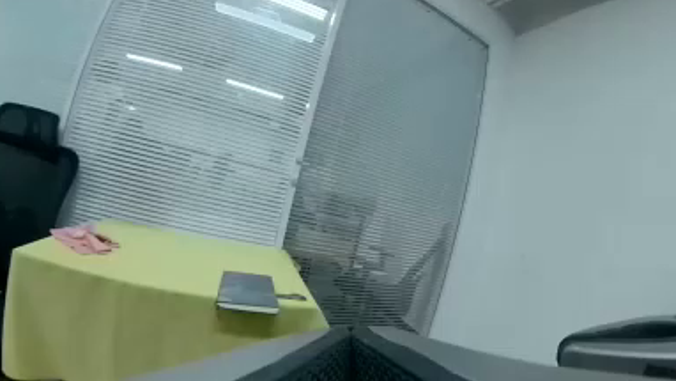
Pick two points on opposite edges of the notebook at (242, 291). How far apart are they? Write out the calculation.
Physical size: about 13.3 cm
Endpoints: (219, 289), (274, 295)
Size in the image = sqrt((274 - 219)^2 + (295 - 289)^2) = 55 px
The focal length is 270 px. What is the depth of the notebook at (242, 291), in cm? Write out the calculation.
Depth = focal length * physical size / size in the image = 270 * 13.3 / 55 = 65.3 cm
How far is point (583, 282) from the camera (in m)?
1.076
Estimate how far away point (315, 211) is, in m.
1.280
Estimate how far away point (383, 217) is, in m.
1.423
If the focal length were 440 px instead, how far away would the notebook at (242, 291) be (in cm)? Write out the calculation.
Depth = focal length * physical size / size in the image = 440 * 13.3 / 55 = 106.4 cm
